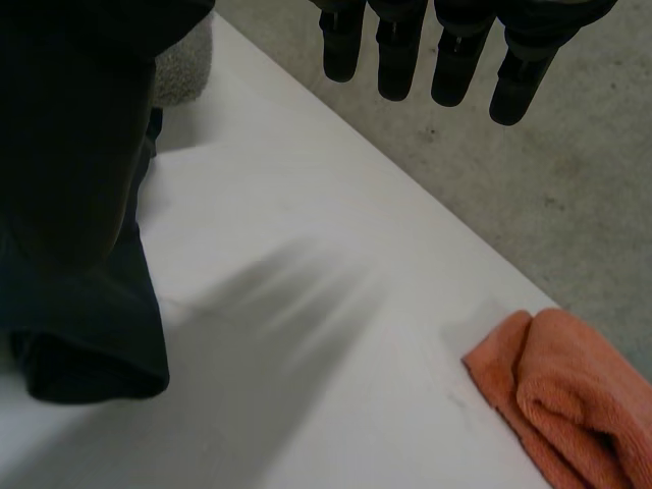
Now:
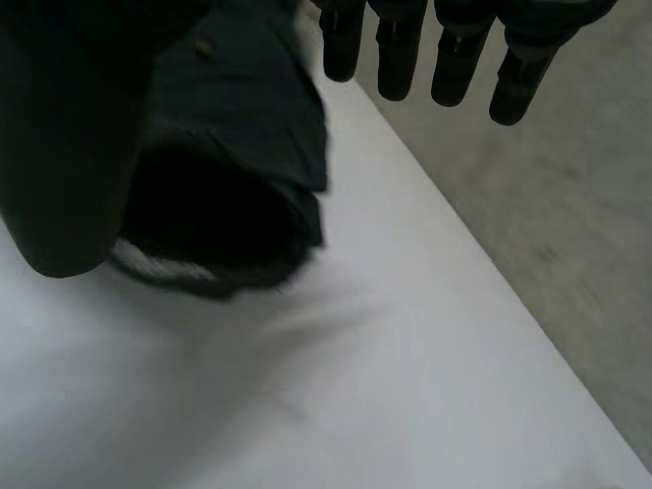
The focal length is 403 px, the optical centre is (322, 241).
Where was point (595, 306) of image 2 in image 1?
[479, 169]
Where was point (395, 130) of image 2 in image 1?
[262, 50]
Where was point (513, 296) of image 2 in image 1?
[410, 182]
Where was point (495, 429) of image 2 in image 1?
[407, 288]
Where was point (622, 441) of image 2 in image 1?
[523, 278]
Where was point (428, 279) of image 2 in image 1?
[319, 176]
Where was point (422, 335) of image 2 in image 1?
[320, 224]
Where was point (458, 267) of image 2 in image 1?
[350, 163]
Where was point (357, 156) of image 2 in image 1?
[221, 76]
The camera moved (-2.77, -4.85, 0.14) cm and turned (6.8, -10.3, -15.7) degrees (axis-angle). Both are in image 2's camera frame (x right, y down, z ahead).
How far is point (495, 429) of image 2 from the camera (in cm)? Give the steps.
Same point in image 1: (407, 288)
Lens distortion: small
Corrected for the turn = (407, 288) rotated by (-6.8, 10.3, 15.7) degrees = (464, 374)
Disparity in y = 374 - 429 = -55 px
Pixels from centre = 374 - 241 = 133 px
Depth = (focal length · move down - pixels from centre · move ahead) / disparity = (403 · (-4.85) - 133 · 0.14) / (-55) = (-1954.55 - 18.62) / (-55) = -1973.17 / (-55) = 35.9 cm
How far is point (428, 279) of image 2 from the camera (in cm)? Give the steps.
Same point in image 1: (319, 176)
Lens distortion: small
Corrected for the turn = (319, 176) rotated by (-6.8, 10.3, 15.7) degrees = (402, 235)
Disparity in y = 235 - 279 = -44 px
Pixels from centre = 235 - 241 = -6 px
Depth = (focal length · move down - pixels from centre · move ahead) / disparity = (403 · (-4.85) - (-6) · 0.14) / (-44) = (-1954.55 - (-0.84)) / (-44) = -1953.71 / (-44) = 44.4 cm
